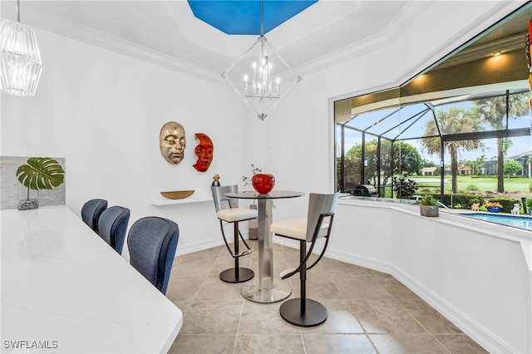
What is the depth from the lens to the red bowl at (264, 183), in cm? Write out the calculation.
Edges: (251, 183), (275, 183)
Actual size across the line of sight ~ 21.8 cm
Size in pixels = 275 - 251 = 24 px
Focal length ~ 240 px
Depth = focal length * actual size / size in pixels = 240 * 21.8 / 24 = 218.0 cm
